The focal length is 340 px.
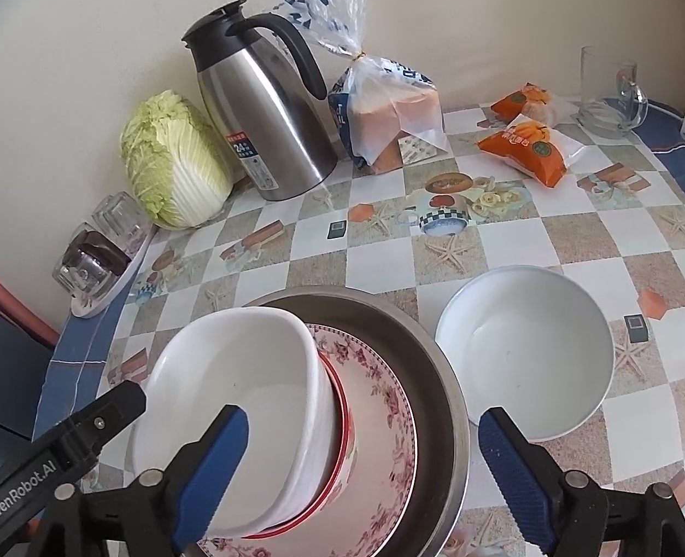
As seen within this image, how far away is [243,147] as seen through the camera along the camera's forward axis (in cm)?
39.0

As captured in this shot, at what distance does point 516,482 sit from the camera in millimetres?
67

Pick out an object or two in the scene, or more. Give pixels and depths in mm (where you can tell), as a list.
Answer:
- steel basin (442, 395): 168 mm
- round white bowl (523, 352): 205 mm
- floral plate (382, 422): 192 mm
- red-rimmed bowl (340, 456)
- white square bowl (275, 418)

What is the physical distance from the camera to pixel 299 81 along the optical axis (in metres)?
0.373

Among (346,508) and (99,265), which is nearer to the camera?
(346,508)

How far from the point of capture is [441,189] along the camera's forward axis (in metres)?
0.351

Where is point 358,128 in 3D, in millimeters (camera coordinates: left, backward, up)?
(-16, -345, 166)

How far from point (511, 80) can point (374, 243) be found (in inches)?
14.47

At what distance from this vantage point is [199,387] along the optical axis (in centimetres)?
17.5

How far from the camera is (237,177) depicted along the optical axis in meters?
0.524

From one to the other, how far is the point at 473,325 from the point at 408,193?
199 mm

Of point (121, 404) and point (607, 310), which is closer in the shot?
point (121, 404)

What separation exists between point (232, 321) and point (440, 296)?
0.176 m

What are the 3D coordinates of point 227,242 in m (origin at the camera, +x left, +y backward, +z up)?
(0.157, -0.440, 0.051)

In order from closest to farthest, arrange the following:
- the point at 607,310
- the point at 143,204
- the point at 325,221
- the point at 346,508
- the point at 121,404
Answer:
1. the point at 121,404
2. the point at 346,508
3. the point at 607,310
4. the point at 325,221
5. the point at 143,204

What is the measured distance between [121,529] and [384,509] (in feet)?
0.482

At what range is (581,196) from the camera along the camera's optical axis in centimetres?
28.1

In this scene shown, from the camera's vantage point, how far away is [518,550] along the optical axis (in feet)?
0.449
